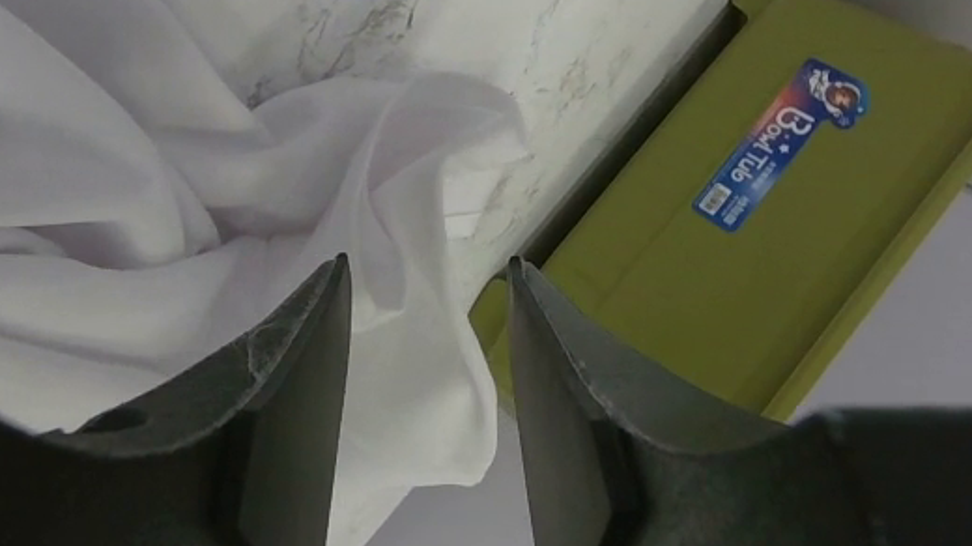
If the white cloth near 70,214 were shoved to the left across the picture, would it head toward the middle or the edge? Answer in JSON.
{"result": "the edge"}
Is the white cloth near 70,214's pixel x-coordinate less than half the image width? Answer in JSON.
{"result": "yes"}
